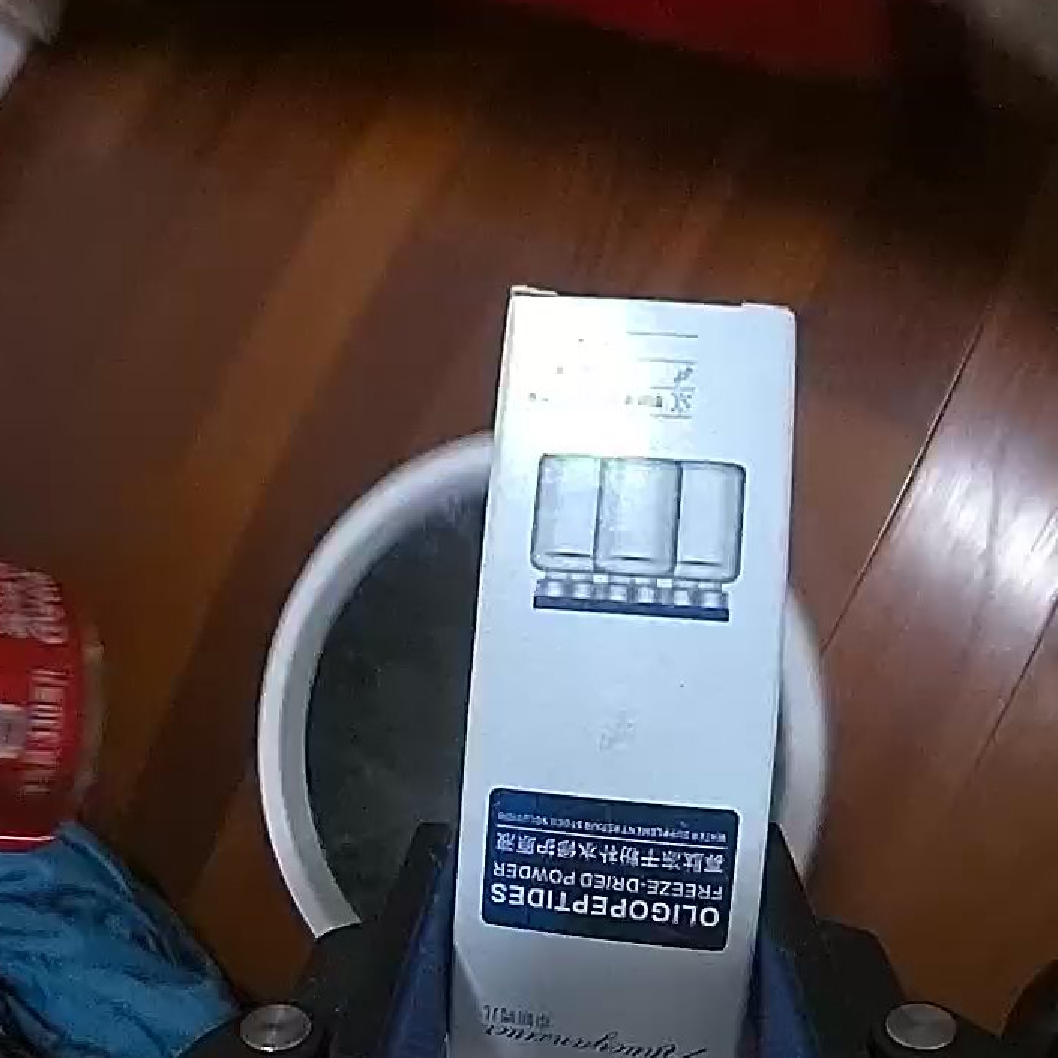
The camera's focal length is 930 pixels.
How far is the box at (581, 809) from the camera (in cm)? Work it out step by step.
Real size ≈ 3.4 cm
Edge pixels: (461, 798), (772, 827)
Size in pixels = √((772 - 461)² + (827 - 798)²) = 312 px
Depth = focal length · real size / size in pixels = 930 · 3.4 / 312 = 10.1 cm
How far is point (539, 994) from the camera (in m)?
0.10
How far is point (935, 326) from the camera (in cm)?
58.4
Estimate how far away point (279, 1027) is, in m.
0.08
